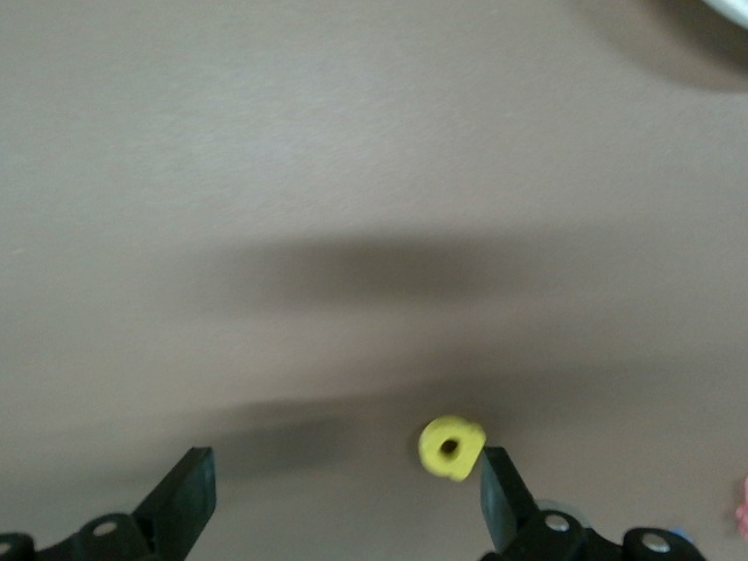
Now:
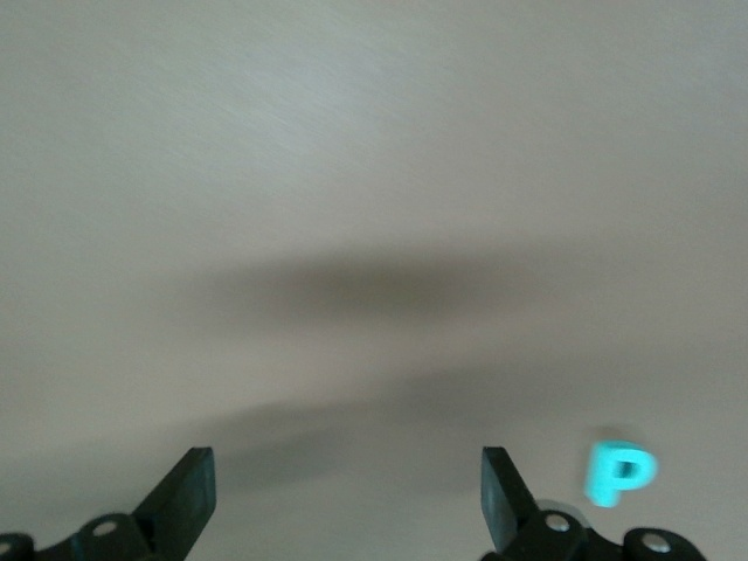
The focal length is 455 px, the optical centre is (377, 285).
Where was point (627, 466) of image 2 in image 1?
out of view
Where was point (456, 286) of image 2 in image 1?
[351, 540]
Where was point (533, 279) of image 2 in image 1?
[423, 536]
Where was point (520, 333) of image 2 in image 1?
out of view
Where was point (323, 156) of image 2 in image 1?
[231, 432]
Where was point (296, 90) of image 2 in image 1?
[207, 379]
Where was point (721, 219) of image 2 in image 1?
[600, 490]
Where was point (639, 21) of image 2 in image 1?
[524, 329]
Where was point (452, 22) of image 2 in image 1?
[351, 327]
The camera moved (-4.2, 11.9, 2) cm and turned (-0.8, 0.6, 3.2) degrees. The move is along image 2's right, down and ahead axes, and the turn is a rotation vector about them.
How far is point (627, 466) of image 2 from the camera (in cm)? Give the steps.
Same point in image 1: out of view, so can't triangulate
Depth by eye ≈ 21.6 cm
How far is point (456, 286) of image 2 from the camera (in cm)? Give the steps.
Same point in image 1: (351, 540)
Lens distortion: small
Corrected for the turn = (351, 540) rotated by (0.8, -0.6, -3.2) degrees = (360, 533)
Parallax in y = 533 - 286 = 247 px
Pixels from centre = 533 - 285 = 248 px
Depth = (focal length × move down - pixels from centre × move ahead) / parallax = (455 × 11.9 - 248 × 2) / 247 = (5414.5 - 496) / 247 = 4918.5 / 247 = 19.9 cm
